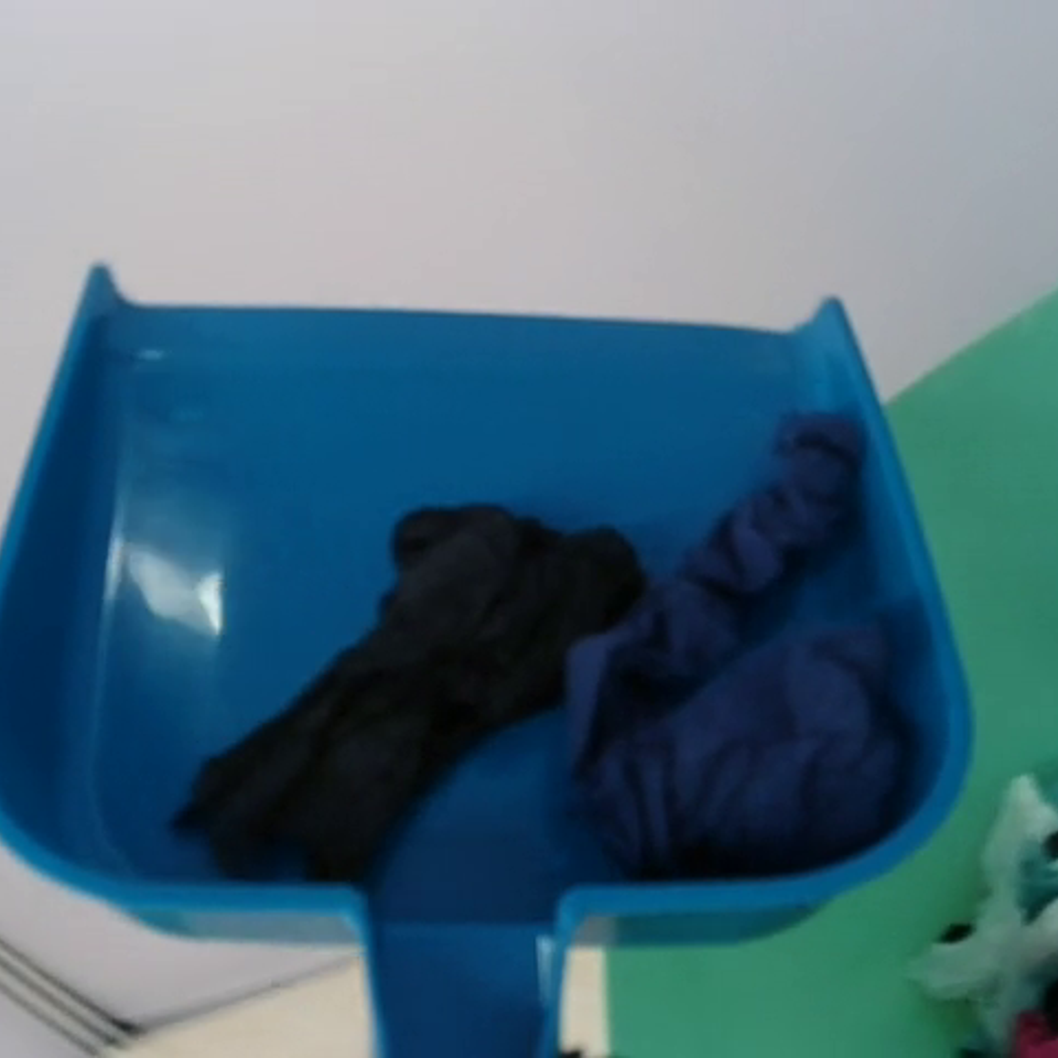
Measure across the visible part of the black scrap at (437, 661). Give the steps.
Real size ~ 5.8 cm
Endpoints: (280, 858), (546, 526)
Size in pixels = sqrt((546 - 280)**2 + (858 - 526)**2) = 425 px
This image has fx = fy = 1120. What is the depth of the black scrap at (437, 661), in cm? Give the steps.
Distance = focal length * real size / size in pixels = 1120 * 5.8 / 425 = 15.3 cm
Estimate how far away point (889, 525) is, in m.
0.143
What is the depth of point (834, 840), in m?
0.129
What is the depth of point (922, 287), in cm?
46.3
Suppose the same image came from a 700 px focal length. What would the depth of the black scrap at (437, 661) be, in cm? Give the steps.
Distance = focal length * real size / size in pixels = 700 * 5.8 / 425 = 9.6 cm
